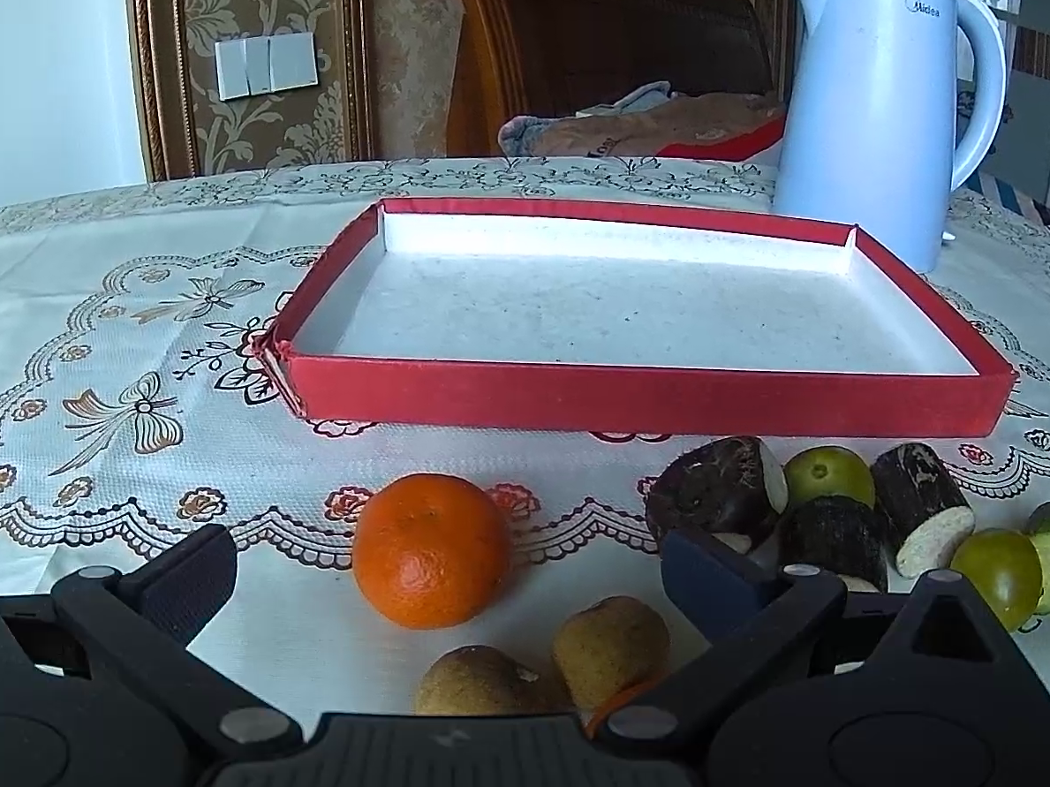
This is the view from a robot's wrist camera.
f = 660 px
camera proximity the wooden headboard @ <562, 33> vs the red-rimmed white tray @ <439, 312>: The red-rimmed white tray
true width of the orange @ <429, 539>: 4.2 centimetres
